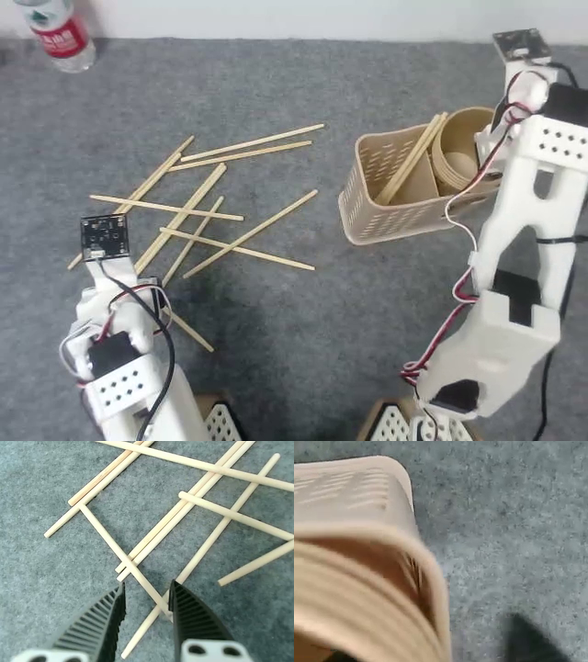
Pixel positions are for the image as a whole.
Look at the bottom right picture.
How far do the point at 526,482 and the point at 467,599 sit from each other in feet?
0.280

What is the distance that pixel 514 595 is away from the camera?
0.251 metres

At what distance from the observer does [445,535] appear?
9.50 inches

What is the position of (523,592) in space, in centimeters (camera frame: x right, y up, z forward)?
(5.5, -2.8, 25.1)

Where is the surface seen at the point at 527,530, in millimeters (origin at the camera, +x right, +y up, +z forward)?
(56, 14, 245)

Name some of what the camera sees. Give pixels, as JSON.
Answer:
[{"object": "paper cups", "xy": [338, 607]}]

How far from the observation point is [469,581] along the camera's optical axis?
0.809 feet

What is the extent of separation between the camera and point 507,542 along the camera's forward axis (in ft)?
0.804

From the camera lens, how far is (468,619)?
0.251 metres

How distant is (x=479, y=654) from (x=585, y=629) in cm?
7.5

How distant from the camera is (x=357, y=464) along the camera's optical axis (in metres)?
0.232

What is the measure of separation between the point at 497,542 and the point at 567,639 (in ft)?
0.282

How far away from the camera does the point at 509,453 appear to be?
23.7 centimetres

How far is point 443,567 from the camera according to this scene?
244mm
